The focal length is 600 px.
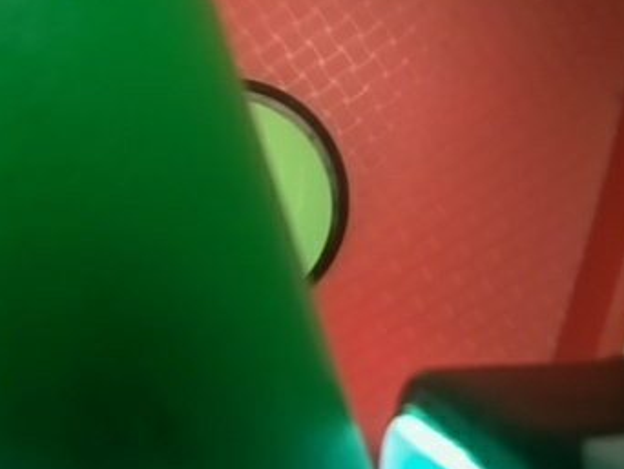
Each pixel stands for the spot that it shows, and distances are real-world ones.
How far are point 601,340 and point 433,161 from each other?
8.3cm

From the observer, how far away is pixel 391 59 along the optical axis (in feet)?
0.72

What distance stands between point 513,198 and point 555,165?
0.02 m

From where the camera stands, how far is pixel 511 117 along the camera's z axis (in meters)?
0.22

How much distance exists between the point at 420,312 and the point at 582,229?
64mm

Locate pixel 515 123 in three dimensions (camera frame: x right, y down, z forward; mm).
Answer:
(71, -39, 224)

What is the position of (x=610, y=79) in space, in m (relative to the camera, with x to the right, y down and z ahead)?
(0.104, -0.054, 0.226)

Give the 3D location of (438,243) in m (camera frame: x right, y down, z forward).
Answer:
(0.045, 0.003, 0.224)

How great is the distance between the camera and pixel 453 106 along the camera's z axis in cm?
22.2

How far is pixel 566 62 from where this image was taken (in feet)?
0.73

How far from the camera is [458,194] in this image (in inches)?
8.81

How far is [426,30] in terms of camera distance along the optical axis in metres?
0.22

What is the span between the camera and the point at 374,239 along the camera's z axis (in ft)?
0.73

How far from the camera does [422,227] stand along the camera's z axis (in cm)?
22.3

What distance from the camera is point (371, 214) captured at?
8.73 inches
